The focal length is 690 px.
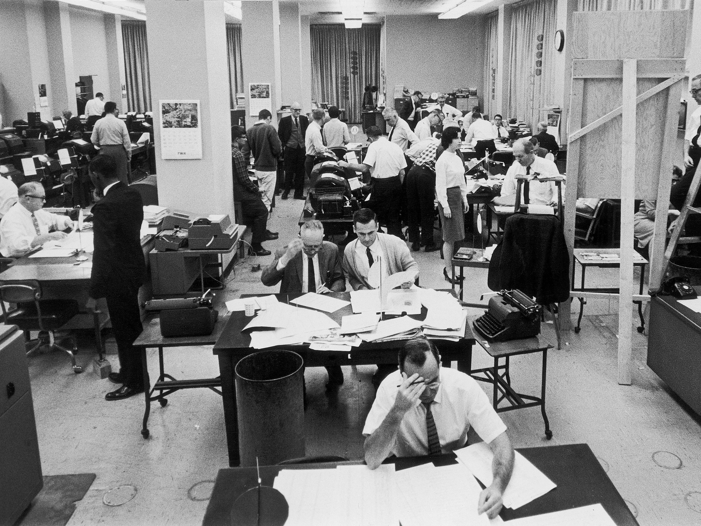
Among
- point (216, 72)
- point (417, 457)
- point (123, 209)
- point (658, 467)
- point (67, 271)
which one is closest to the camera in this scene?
point (417, 457)

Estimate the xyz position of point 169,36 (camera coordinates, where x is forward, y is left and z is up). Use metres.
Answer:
(6.83, 1.78, 2.21)

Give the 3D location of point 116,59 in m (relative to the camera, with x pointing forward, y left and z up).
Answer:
(21.82, 7.32, 6.37)

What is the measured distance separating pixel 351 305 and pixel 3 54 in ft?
50.1

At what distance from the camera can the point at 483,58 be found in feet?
68.3

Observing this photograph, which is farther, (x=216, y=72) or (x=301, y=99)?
(x=301, y=99)

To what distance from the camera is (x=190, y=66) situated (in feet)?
22.6

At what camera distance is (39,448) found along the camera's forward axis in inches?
160

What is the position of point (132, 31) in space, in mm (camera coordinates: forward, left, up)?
(23804, 7443, 7913)

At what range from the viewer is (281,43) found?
1660 cm

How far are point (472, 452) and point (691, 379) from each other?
240cm

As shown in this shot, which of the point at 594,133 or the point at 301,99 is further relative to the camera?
the point at 301,99

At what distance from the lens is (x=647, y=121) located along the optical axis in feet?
17.1

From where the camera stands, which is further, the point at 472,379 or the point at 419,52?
the point at 419,52

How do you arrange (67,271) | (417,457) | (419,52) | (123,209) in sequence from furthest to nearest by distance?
(419,52) > (67,271) > (123,209) > (417,457)

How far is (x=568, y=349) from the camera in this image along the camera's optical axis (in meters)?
5.61

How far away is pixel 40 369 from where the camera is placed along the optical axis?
5.46m

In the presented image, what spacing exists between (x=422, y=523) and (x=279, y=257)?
2.87m

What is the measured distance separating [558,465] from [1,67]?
1715 cm

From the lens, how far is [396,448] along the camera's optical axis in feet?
9.77

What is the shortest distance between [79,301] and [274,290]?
197cm

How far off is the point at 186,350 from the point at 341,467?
3.32 metres

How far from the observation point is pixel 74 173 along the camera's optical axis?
10359 mm
